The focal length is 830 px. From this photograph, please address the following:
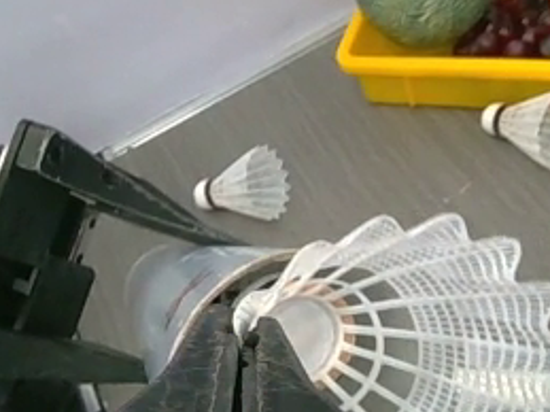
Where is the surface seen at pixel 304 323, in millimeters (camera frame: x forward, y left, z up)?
(166, -6, -24)

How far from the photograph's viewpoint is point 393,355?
16.7 centimetres

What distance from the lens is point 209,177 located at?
0.76m

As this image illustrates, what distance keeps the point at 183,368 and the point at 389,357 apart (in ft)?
0.22

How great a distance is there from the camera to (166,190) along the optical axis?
0.77m

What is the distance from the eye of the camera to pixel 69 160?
367mm

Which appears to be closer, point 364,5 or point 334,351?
point 334,351

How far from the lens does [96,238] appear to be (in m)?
0.76

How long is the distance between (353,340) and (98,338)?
1.796ft

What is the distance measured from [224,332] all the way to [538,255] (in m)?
0.53

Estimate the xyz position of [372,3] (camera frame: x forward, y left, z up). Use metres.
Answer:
(0.685, -0.079, 0.165)

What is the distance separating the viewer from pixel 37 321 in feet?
1.31

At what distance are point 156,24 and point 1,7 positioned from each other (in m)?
0.15

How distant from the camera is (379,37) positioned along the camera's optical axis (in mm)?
741

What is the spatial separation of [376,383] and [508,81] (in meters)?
0.54

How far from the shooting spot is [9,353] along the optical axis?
35.7 centimetres

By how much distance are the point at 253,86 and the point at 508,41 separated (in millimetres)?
255

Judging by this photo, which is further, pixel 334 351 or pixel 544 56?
pixel 544 56

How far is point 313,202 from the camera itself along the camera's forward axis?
70.8 cm

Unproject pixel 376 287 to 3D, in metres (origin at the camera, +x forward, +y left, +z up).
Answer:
(0.171, -0.021, -0.017)
